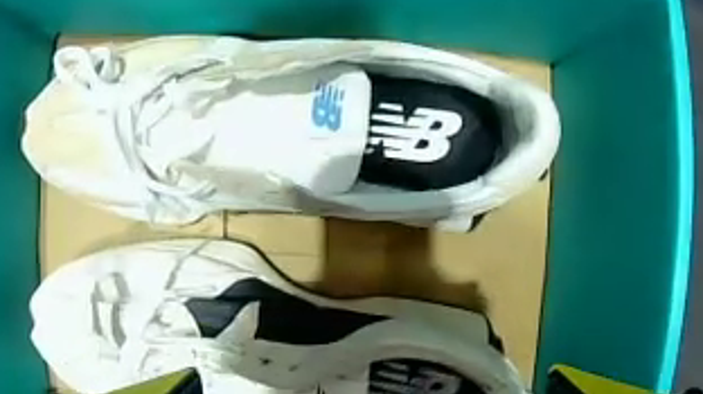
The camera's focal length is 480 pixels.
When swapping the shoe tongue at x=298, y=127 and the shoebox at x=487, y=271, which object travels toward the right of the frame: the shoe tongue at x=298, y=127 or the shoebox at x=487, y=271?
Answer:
The shoe tongue.
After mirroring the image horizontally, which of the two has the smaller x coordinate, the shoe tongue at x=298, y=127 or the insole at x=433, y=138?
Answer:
The insole.
